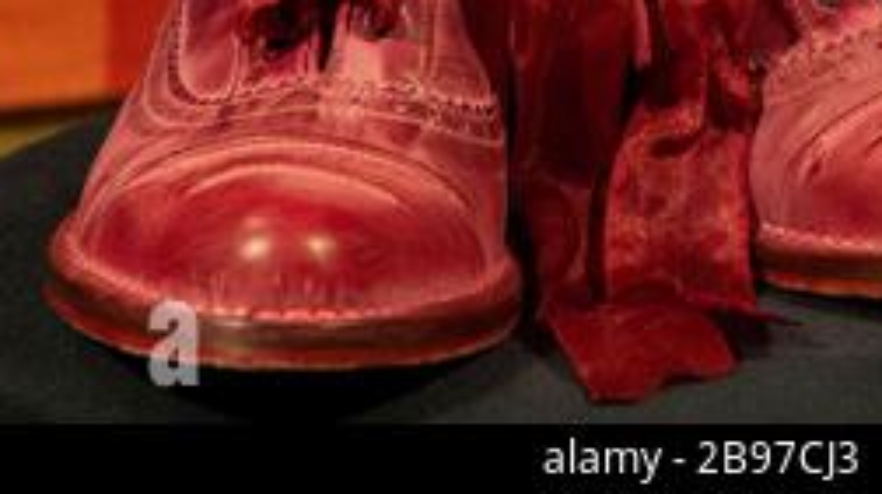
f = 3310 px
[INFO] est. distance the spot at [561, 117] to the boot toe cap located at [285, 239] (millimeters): 101
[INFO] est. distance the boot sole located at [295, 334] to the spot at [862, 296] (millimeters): 134
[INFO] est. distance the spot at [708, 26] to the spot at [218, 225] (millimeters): 130
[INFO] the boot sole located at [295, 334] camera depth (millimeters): 681
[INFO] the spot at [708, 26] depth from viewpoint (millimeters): 762
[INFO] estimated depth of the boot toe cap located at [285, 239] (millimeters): 689
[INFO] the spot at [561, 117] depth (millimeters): 772
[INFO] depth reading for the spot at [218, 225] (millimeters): 693
